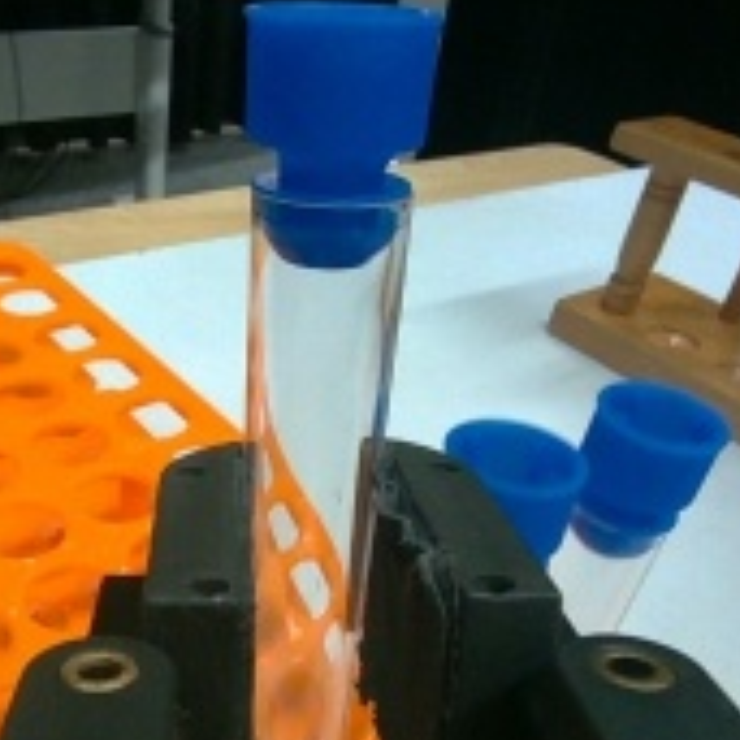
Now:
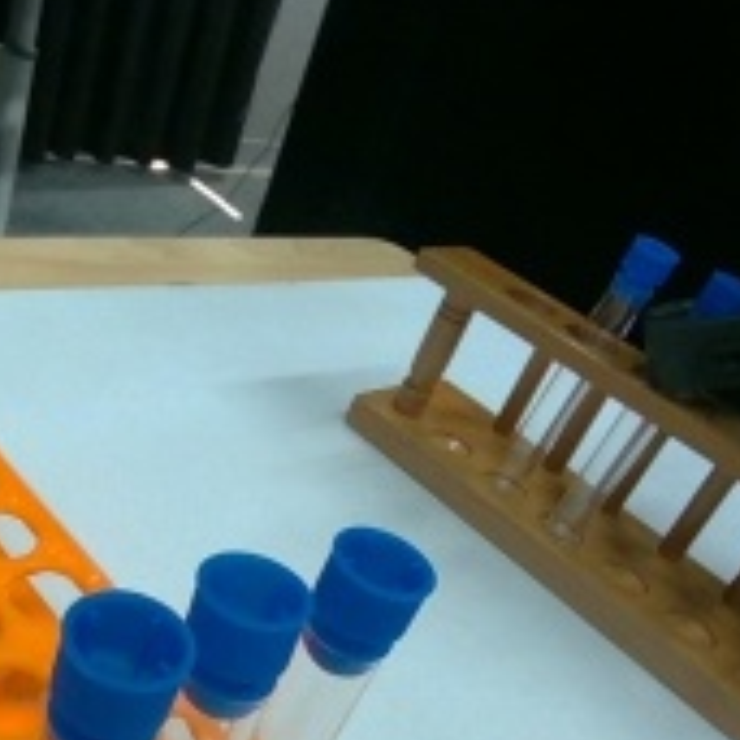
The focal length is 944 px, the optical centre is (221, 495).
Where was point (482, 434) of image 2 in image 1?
[708, 325]
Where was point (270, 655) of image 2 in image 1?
[544, 524]
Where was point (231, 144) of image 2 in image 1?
hidden
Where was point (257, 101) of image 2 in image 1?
hidden
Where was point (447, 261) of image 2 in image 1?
[651, 133]
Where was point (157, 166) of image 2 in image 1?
hidden
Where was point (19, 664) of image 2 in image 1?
hidden
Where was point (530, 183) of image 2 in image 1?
[718, 63]
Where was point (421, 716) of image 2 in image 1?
[681, 631]
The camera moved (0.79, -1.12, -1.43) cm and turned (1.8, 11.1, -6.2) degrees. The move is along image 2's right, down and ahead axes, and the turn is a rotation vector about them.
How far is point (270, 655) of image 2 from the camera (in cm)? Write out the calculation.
Same point in image 1: (544, 524)
Lens distortion: small
Without the rotation = (544, 524) rotated by (-1.8, -11.1, 6.2) degrees = (345, 575)
Disparity in y = 575 - 655 = -80 px
Pixels from centre = 575 - 495 = 80 px
Depth = (focal length × move down - pixels from centre × move ahead) / disparity = (944 × (-1.12) - 80 × (-1.43)) / (-80) = (-1057.28 - (-114.4)) / (-80) = -942.88 / (-80) = 11.8 cm
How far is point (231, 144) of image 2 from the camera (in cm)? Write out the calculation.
Same point in image 1: hidden, so can't triangulate
Depth ≈ 265.6 cm
